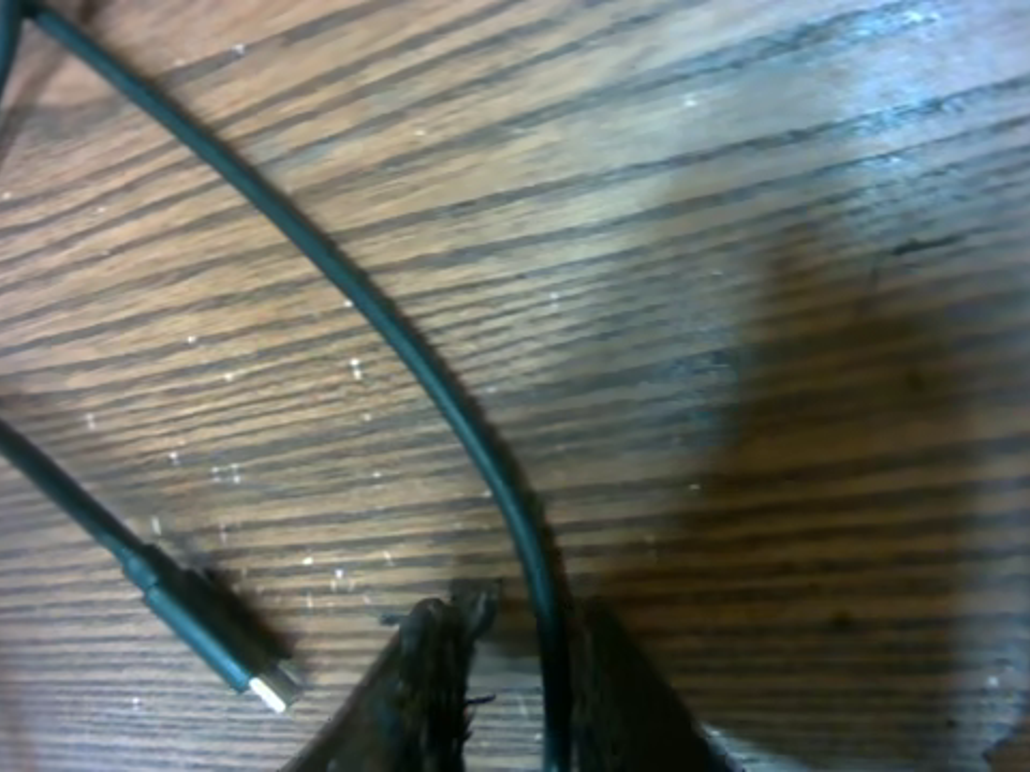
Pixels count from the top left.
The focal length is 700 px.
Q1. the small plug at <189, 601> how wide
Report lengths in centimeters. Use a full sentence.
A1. The width across the small plug at <189, 601> works out to 1.2 cm.

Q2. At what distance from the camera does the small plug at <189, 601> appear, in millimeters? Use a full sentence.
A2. Along the camera's viewing axis, the small plug at <189, 601> is 112 mm out.

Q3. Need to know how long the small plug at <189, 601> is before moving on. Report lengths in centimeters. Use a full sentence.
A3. Based on the photo, the length of the small plug at <189, 601> is estimated at 3.5 cm.

